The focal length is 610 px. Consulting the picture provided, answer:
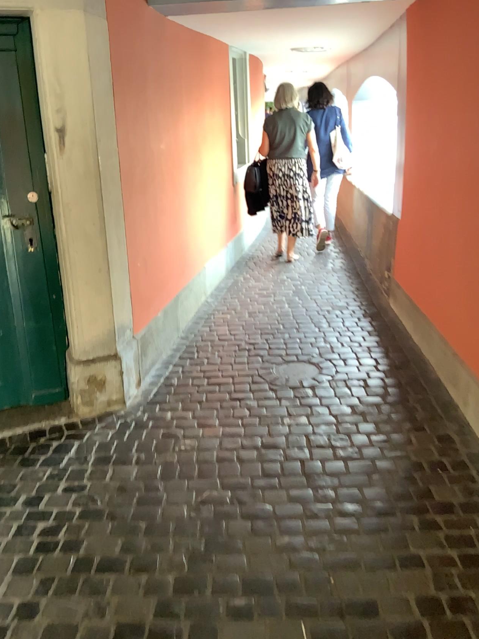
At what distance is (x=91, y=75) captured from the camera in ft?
8.91

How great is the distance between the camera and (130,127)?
3056 millimetres

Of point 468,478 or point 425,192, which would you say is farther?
point 425,192

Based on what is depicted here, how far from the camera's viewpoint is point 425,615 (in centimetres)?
183

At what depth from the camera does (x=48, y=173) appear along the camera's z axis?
105 inches

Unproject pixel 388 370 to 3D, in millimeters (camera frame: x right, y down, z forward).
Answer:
(835, 284, 3449)

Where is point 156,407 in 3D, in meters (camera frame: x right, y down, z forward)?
(-0.43, 0.45, 3.17)

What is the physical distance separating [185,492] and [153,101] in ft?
7.12

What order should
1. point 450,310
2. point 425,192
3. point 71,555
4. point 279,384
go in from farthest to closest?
point 425,192 > point 279,384 > point 450,310 > point 71,555

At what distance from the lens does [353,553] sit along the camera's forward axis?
6.86ft

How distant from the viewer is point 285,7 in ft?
11.3

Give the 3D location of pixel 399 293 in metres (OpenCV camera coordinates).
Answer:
(1.09, -0.18, 4.17)

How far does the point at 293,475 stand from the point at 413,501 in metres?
0.48

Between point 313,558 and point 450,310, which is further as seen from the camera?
point 450,310

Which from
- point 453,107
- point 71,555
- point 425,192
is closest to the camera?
point 71,555

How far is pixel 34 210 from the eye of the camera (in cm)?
286

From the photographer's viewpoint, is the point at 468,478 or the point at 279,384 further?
the point at 279,384

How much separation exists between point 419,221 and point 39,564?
279 cm

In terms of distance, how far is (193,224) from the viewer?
4410 mm

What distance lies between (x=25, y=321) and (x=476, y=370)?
2161 millimetres

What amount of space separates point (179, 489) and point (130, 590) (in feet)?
1.78

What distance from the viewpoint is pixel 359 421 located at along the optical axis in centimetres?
291

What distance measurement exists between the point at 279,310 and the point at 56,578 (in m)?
2.78
